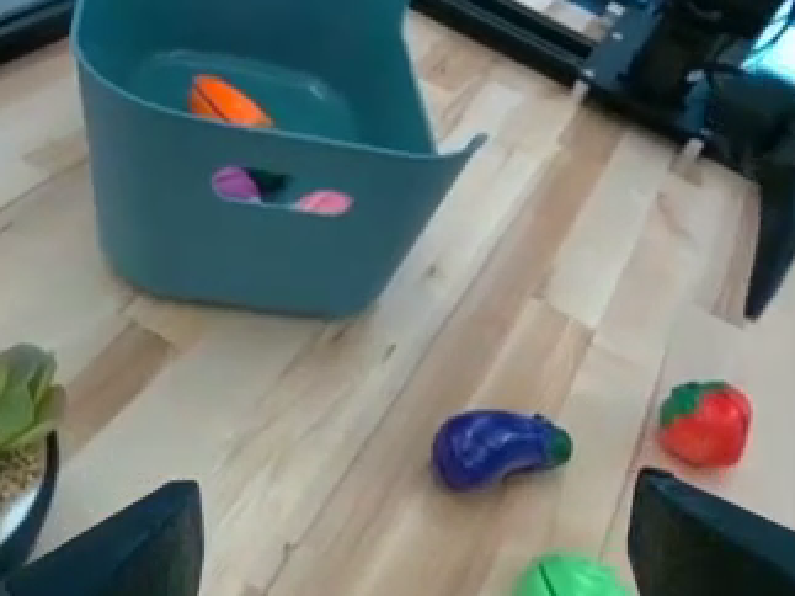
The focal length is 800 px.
Estimate the true distance between the teal tupperware bin located at column 195, row 8 and the purple eggplant toy located at column 491, row 442.

~363 millimeters

Quick one: depth of the teal tupperware bin located at column 195, row 8?

~533 millimeters

is the purple eggplant toy located at column 491, row 442 thinner than 53 millimeters across

yes

